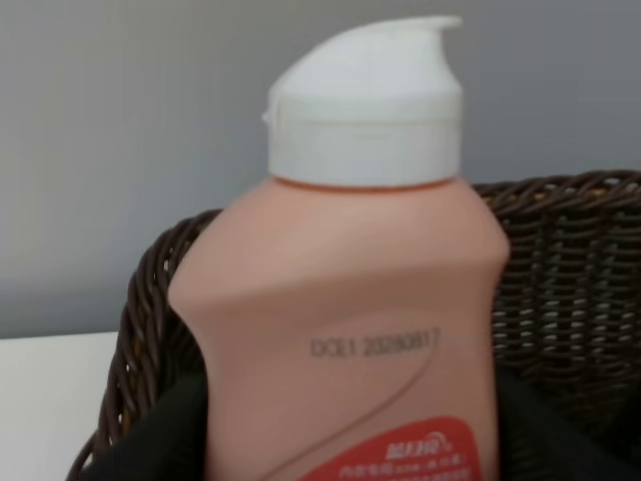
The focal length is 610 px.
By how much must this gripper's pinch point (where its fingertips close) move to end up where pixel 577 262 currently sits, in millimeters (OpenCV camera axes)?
(102, -23, 133)

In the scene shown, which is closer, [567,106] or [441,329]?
[441,329]

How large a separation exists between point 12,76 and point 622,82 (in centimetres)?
33.4

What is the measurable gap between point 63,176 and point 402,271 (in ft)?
0.970

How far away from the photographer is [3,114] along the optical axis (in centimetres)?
31.6

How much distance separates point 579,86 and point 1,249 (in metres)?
0.336

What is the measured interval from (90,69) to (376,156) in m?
0.275

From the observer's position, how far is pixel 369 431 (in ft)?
0.282

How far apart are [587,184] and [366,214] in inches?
7.55

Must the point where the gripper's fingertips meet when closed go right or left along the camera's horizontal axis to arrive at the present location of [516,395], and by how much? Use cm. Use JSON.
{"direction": "right", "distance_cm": 2.9}

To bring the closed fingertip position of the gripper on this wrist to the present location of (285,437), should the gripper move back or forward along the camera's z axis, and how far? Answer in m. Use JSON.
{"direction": "back", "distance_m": 0.037}

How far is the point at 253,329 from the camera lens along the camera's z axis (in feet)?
0.274

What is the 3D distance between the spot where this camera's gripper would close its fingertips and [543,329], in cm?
18.0

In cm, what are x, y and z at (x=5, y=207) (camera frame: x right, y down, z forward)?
(-17.2, -1.9, 32.9)

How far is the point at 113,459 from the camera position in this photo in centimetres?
8.8

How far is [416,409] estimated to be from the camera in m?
0.086

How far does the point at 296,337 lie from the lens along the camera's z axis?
8.3 cm

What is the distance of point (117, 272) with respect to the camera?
34.7cm

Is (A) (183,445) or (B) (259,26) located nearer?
(A) (183,445)

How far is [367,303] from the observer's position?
81mm

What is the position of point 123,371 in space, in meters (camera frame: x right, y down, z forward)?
(-0.064, 0.040, 0.193)

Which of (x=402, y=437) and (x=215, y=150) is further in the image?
(x=215, y=150)

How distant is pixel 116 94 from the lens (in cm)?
31.9

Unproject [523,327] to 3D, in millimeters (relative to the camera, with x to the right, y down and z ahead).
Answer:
(89, 38, 276)

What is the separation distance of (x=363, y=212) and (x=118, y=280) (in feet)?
0.971
